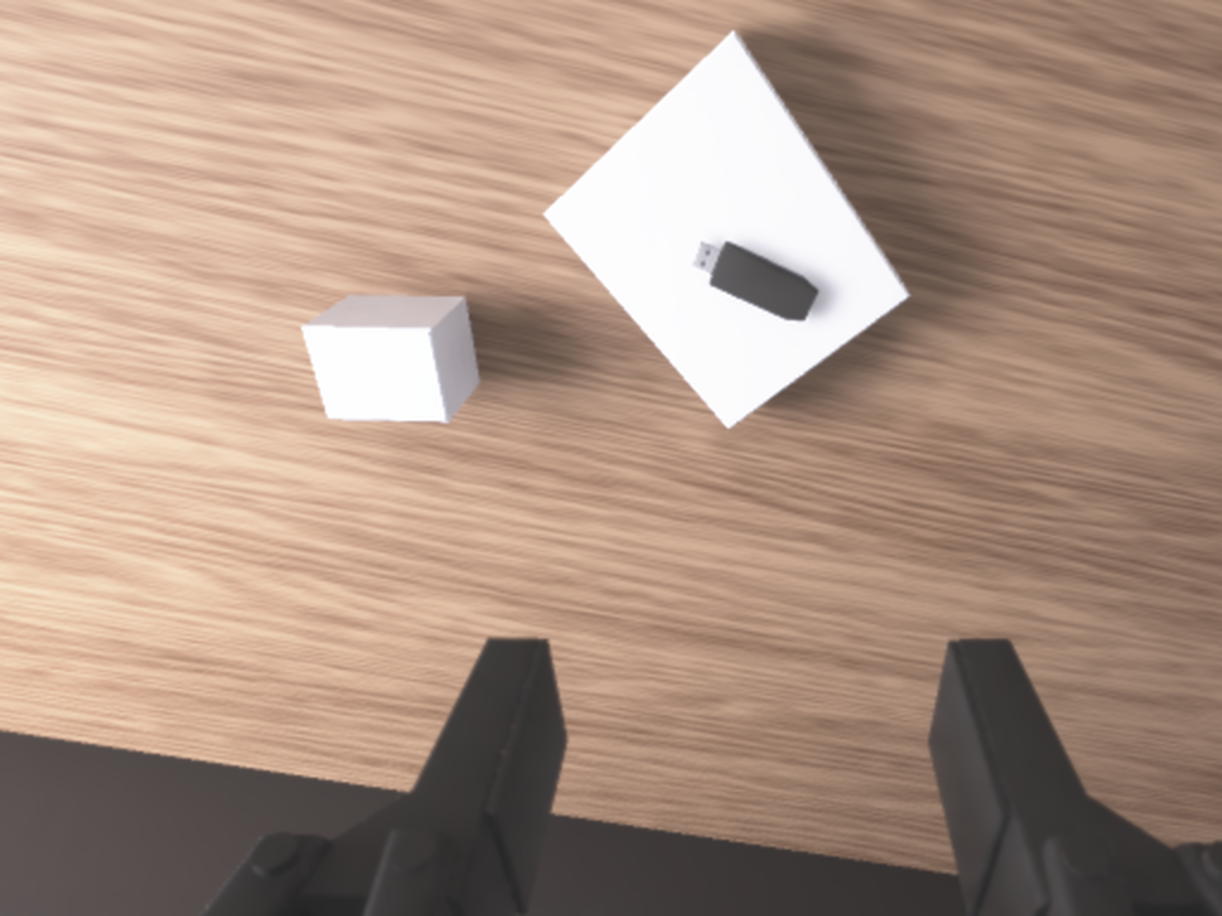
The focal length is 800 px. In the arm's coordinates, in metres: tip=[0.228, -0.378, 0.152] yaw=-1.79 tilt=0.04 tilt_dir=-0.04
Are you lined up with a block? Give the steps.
Block: at (393, 357)
Where the gripper would land: (751, 340)
Gap right in the image ~ -0.114 m
Gap up in the image ~ -0.001 m
Image right, in the arm's axes = (cos(yaw), sin(yaw)) = (cos(-1.79), sin(-1.79)) = (-0.217, -0.976)
Image up, in the arm's axes = (-sin(yaw), cos(yaw)) = (0.976, -0.217)
Move = gap right * image right + gap up * image up = -0.114 * (-0.217, -0.976) + (-0.001) * (0.976, -0.217) = (0.024, 0.111) m
New position = tip + move = (0.228, -0.378) + (0.024, 0.111) = (0.252, -0.267) m
Distance to move = sqrt(0.024**2 + 0.111**2) = 0.114 m
Lined up (within 0.02 m)? 0.114 >= 0.02, so no
